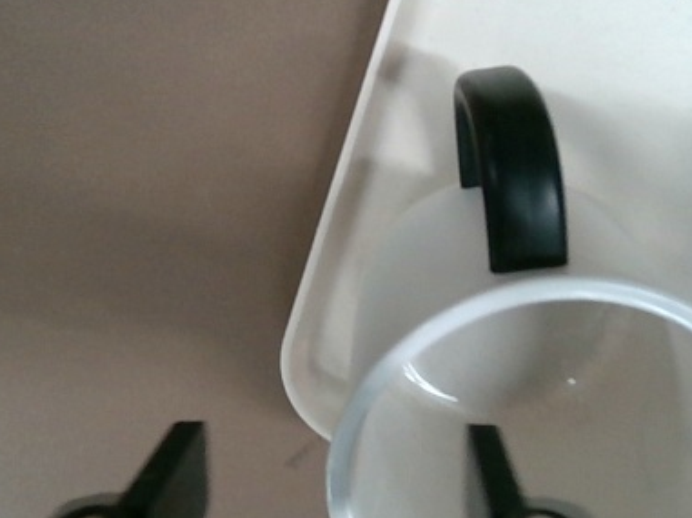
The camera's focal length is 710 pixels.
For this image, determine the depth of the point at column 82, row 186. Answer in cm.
Roughly 21.8 cm.
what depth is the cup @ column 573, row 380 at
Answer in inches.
9.0 in.
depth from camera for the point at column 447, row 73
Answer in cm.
Close to 19.5 cm.
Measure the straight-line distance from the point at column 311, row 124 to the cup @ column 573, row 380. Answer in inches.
About 4.7 in, straight-line.
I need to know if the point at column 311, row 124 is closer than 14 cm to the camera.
nope
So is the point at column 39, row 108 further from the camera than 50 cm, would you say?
nope
